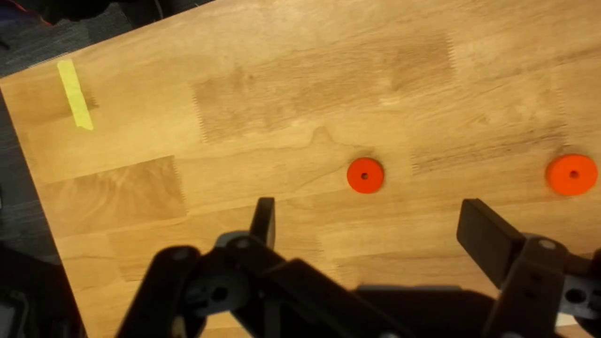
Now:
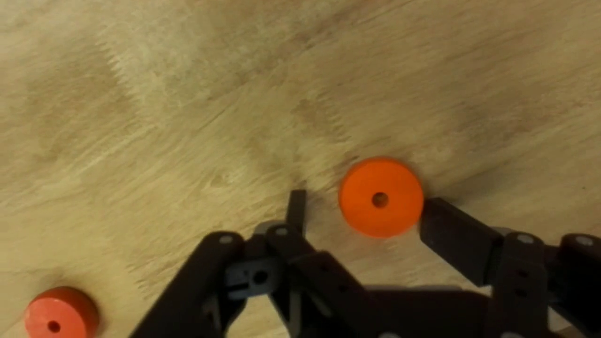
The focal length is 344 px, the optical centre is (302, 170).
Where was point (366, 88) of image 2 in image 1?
[585, 90]
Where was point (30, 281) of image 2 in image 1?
[352, 151]
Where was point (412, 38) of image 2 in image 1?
out of view
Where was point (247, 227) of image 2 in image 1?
[488, 148]
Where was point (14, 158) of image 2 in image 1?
[374, 85]
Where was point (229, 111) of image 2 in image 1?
[504, 86]
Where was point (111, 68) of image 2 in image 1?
[449, 52]
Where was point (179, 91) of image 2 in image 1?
[480, 71]
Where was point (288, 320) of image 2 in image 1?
on the gripper
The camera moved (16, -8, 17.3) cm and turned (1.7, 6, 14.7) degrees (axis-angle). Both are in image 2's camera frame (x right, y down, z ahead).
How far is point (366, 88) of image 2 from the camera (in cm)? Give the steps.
Same point in image 1: (585, 90)
Lens distortion: small
With the camera's turn undone = (585, 90) rotated by (-1.7, -6, -14.7) degrees = (502, 47)
Shift in x = 502 − 366 = 136 px
Pixels from centre = 502 − 302 = 200 px
Depth = (focal length × move right − pixels from centre × move ahead) / shift = (344 × 16 − 200 × 17.3) / 136 = (5504 − 3460) / 136 = 2044 / 136 = 15.0 cm
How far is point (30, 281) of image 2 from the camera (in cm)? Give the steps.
Same point in image 1: (352, 151)
Lens distortion: small
With the camera's turn undone = (352, 151) rotated by (-1.7, -6, -14.7) degrees = (311, 154)
Shift in x = 311 − 30 = 281 px
Pixels from centre = 311 − 302 = 9 px
Depth = (focal length × move right − pixels from centre × move ahead) / shift = (344 × 16 − 9 × 17.3) / 281 = (5504 − 155.7) / 281 = 5348.3 / 281 = 19.0 cm
